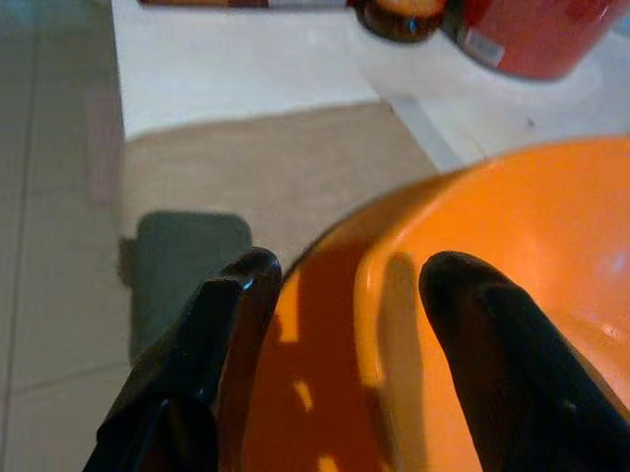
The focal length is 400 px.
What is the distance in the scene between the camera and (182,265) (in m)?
0.185

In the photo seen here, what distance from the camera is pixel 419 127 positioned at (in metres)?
0.265

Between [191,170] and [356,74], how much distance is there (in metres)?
0.147

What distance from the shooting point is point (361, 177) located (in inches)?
8.92

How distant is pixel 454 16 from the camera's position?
12.67 inches

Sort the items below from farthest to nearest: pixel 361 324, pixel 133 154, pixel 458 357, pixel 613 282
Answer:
pixel 133 154
pixel 613 282
pixel 361 324
pixel 458 357

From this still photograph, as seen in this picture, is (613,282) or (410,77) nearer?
(613,282)

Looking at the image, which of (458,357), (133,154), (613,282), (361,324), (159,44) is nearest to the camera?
(458,357)

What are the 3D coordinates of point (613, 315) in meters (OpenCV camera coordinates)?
(0.130, 0.035, 0.175)

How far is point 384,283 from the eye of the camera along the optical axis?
4.52 inches

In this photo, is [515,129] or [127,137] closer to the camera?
[127,137]

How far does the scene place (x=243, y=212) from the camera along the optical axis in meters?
0.201

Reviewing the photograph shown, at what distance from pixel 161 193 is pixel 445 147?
0.174 m

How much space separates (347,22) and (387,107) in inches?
3.89

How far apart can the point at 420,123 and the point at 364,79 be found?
0.179 ft

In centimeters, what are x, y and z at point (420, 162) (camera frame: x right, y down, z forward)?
(6.2, -4.4, 24.2)

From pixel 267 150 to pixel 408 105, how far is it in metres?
0.112

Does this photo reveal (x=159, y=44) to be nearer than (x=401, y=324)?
No

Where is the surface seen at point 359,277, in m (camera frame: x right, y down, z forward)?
(0.012, 0.012, 0.112)

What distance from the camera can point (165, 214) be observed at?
0.197m

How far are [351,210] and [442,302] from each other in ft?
0.391

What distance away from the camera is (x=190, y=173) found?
0.212 metres

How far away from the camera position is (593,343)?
0.171 meters
